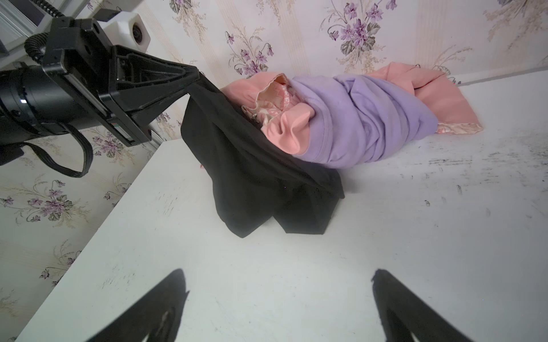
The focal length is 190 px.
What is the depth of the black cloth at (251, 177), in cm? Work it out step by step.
True size ≈ 24.4 cm
Edge pixels: (181, 127), (325, 230)
Size in pixels = √((325 − 181)² + (230 − 127)²) = 177 px
Distance from the camera = focal length × true size ÷ size in pixels = 190 × 24.4 ÷ 177 = 26.2 cm
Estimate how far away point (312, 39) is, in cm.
38.8
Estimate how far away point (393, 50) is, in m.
0.358
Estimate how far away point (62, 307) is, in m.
0.439
